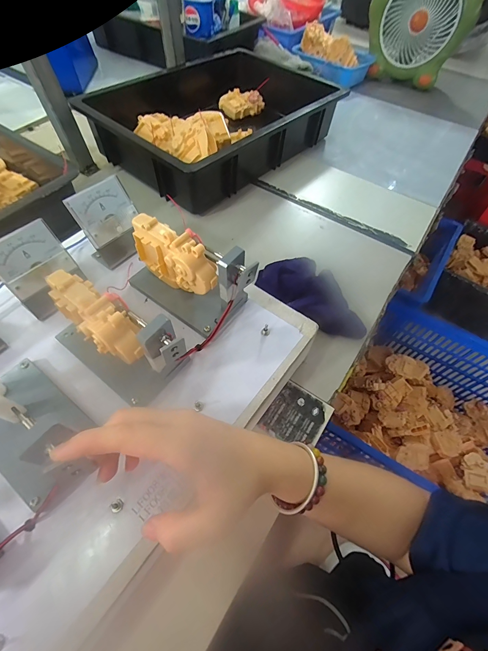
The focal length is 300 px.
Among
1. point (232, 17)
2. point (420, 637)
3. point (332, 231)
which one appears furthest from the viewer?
point (232, 17)

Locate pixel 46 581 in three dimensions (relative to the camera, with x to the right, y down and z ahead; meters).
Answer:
(-0.140, 0.181, 0.215)

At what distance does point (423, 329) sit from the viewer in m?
0.936

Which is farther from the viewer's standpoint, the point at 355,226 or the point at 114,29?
the point at 114,29

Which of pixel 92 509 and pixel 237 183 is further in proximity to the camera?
pixel 237 183

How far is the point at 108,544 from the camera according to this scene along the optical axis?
8.91 inches

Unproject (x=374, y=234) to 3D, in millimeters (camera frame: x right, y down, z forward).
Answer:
(222, -154, 513)

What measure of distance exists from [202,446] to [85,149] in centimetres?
61.5

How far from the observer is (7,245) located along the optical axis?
28.5 centimetres

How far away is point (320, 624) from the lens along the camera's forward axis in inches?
11.56

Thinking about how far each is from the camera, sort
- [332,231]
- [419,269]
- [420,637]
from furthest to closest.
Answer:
[419,269], [332,231], [420,637]

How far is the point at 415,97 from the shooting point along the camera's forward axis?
88.7cm

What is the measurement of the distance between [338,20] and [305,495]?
5.586 ft

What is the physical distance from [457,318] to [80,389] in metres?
1.473

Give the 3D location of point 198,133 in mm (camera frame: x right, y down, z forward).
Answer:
(-71, -303, 477)

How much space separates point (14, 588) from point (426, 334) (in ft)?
3.413

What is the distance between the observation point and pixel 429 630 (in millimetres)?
266

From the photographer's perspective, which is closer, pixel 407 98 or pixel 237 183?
pixel 237 183

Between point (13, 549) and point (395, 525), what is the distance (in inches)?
12.57

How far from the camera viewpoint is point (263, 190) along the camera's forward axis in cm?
56.4

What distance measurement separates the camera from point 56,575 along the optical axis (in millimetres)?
216

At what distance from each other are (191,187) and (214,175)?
0.147 feet

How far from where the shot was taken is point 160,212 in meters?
0.520
